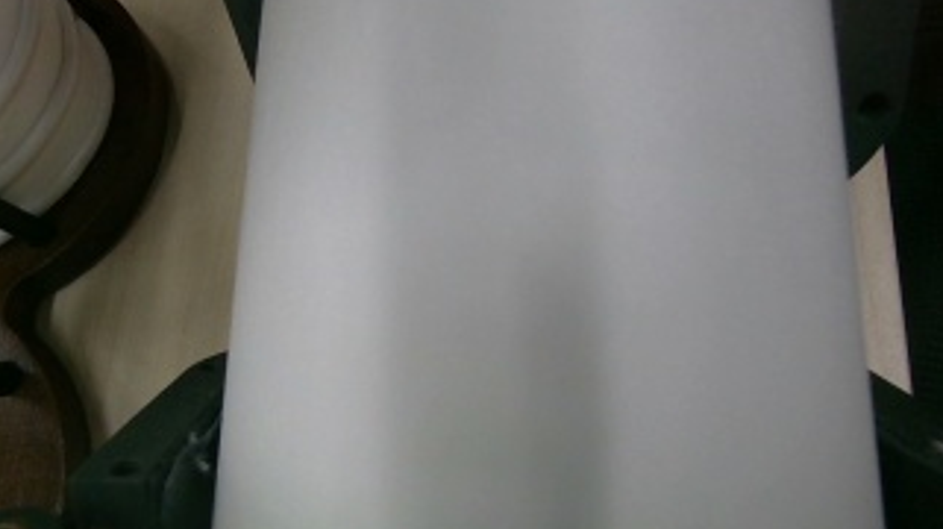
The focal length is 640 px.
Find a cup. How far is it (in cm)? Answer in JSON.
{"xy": [553, 351], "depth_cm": 5.3}
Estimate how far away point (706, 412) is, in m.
0.053
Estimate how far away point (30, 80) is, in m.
0.141
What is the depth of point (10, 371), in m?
0.148
